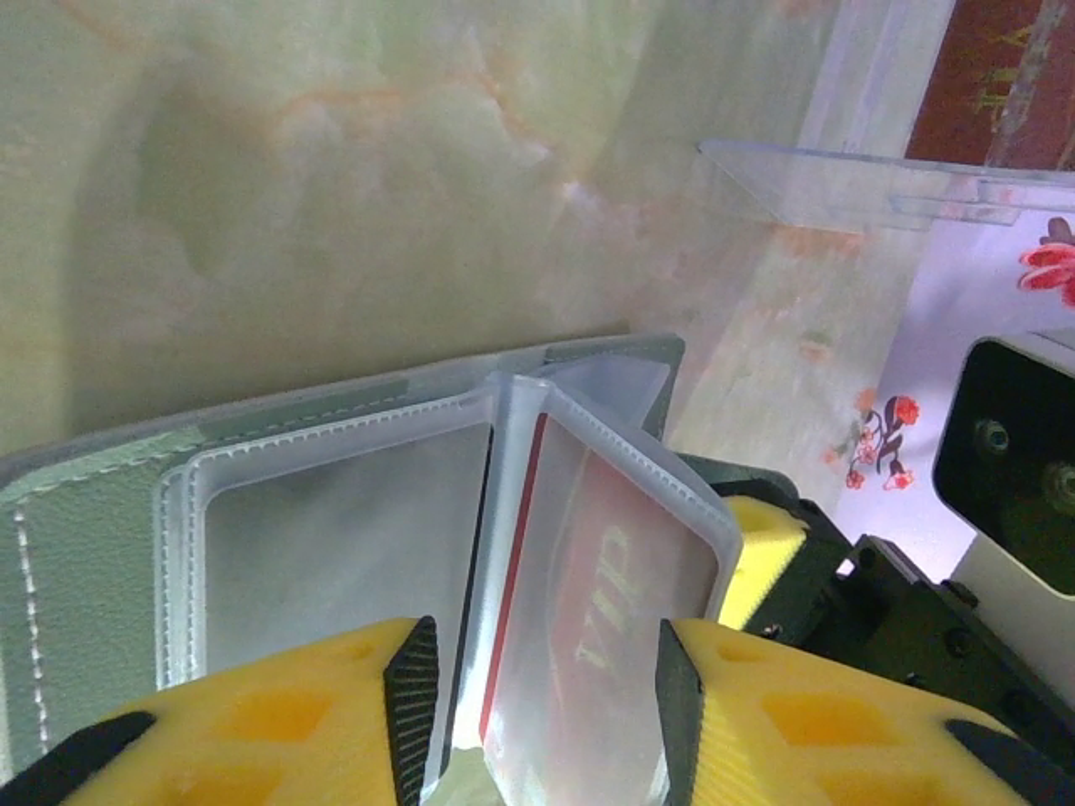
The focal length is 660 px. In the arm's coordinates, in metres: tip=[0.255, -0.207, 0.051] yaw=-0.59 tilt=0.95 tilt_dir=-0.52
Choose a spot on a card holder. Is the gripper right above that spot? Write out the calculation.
Card holder: at (101, 521)
Going straight down, the gripper lands at: (389, 524)
Gap right in the picture ≈ -0.040 m
Gap up in the picture ≈ 0.022 m
Picture right, in the arm's axes = (cos(yaw), sin(yaw)) = (cos(-0.59), sin(-0.59)) = (0.831, -0.556)
Picture up, in the arm's axes = (-sin(yaw), cos(yaw)) = (0.556, 0.831)
Move = gap right · picture right + gap up · picture up = -0.040 · (0.831, -0.556) + 0.022 · (0.556, 0.831) = (-0.021, 0.041) m
Goal = tip + move = (0.255, -0.207) + (-0.021, 0.041) = (0.234, -0.166) m
Distance to move = √((-0.021)² + 0.041²) = 0.046 m
Lined up (within 0.02 m)? 0.046 ≥ 0.02, so no
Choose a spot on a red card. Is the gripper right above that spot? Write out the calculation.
Red card: at (580, 580)
Going straight down, the gripper lands at: (389, 524)
Gap right in the picture ≈ 0.028 m
Gap up in the picture ≈ -0.020 m
Picture right, in the arm's axes = (cos(yaw), sin(yaw)) = (cos(-0.59), sin(-0.59)) = (0.831, -0.556)
Picture up, in the arm's axes = (-sin(yaw), cos(yaw)) = (0.556, 0.831)
Move = gap right · picture right + gap up · picture up = 0.028 · (0.831, -0.556) + (-0.020) · (0.556, 0.831) = (0.012, -0.032) m
Goal = tip + move = (0.255, -0.207) + (0.012, -0.032) = (0.267, -0.239) m
Distance to move = √(0.012² + (-0.032)²) = 0.034 m
Lined up (within 0.02 m)? 0.034 ≥ 0.02, so no
